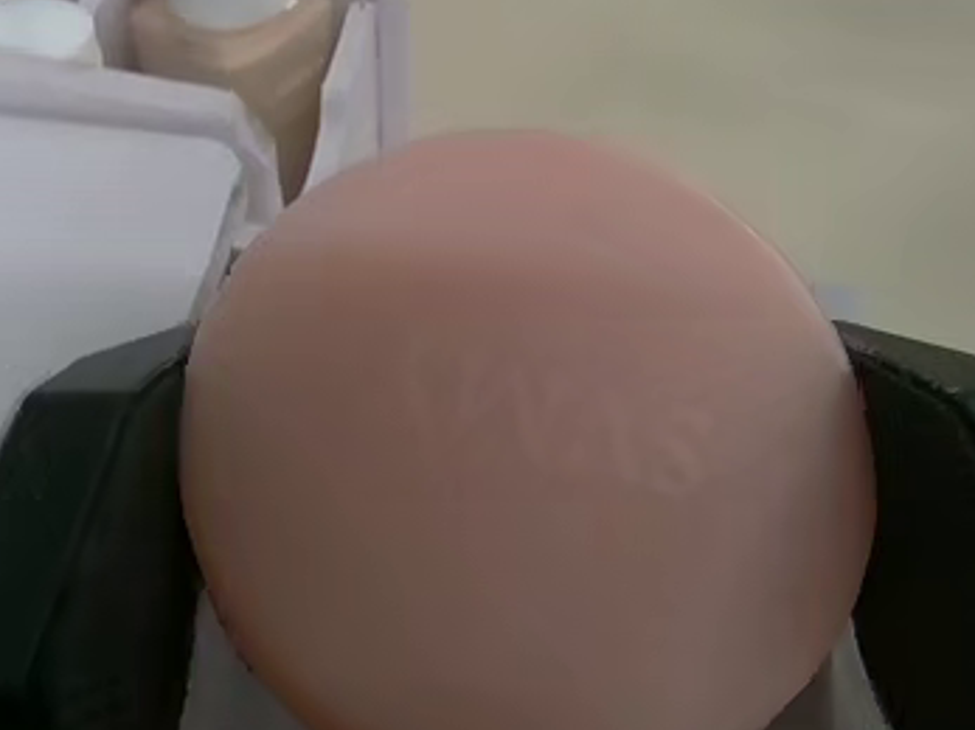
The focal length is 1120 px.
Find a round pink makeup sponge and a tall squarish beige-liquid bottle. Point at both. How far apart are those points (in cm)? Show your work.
Round pink makeup sponge: pixel (526, 484), depth ~ 8.2 cm
Tall squarish beige-liquid bottle: pixel (226, 21), depth ~ 21.6 cm
Difference across the image ~ 7.8 cm
Depth difference = 21.6 - 8.2 = 13.4 cm
Total distance = sqrt(difference across the image**2 + depth difference**2) = sqrt(7.8**2 + 13.4**2) = 15.5 cm
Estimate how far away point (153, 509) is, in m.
0.083
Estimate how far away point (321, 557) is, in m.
0.081
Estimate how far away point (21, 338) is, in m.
0.109
